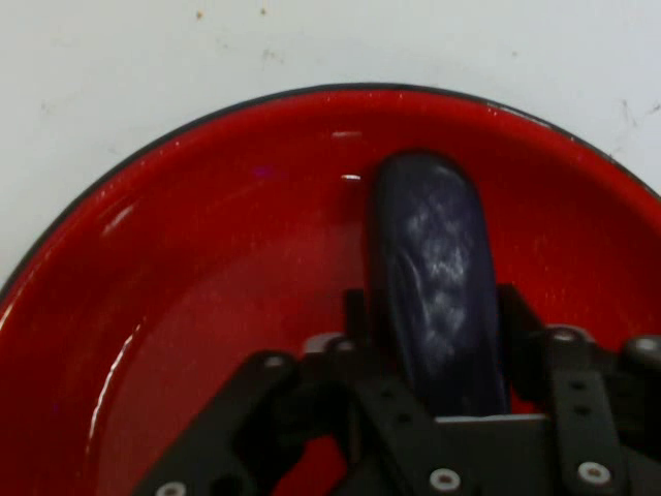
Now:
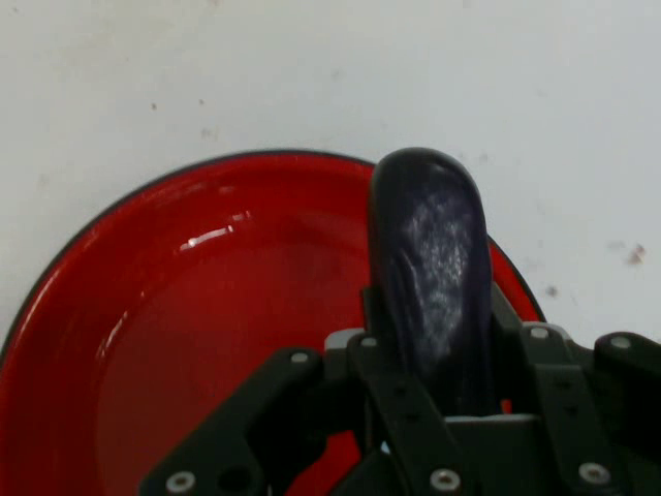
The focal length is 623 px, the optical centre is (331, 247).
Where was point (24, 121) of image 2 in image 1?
[21, 25]
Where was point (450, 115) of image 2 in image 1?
[609, 40]
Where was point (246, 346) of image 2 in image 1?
hidden
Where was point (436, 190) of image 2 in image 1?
moved
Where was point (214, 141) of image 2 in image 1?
[278, 62]
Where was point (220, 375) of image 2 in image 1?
hidden
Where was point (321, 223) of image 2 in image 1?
hidden
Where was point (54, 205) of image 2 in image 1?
[57, 140]
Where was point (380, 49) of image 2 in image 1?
out of view
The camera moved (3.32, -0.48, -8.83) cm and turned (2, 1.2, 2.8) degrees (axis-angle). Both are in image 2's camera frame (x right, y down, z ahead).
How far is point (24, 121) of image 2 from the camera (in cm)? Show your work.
Same point in image 1: (21, 25)
Lens distortion: small
Without the rotation = (21, 25) rotated by (-2, -1.2, -2.8) degrees = (-2, 63)
Disparity in y = 63 - 121 = -58 px
Pixels from centre = 63 - 247 = -184 px
Depth = (focal length * move down - pixels from centre * move ahead) / disparity = (623 * (-0.48) - (-184) * (-8.83)) / (-58) = (-299.04 - 1624.72) / (-58) = -1923.76 / (-58) = 33.2 cm
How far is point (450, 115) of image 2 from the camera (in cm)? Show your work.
Same point in image 1: (609, 40)
Lens distortion: small
Without the rotation = (609, 40) rotated by (-2, -1.2, -2.8) degrees = (581, 53)
Disparity in x = 581 - 450 = 131 px
Pixels from centre = 581 - 331 = 250 px
Depth = (focal length * move right - pixels from centre * move ahead) / disparity = (623 * 3.32 - 250 * (-8.83)) / 131 = (2068.36 - (-2207.5)) / 131 = 4275.86 / 131 = 32.6 cm
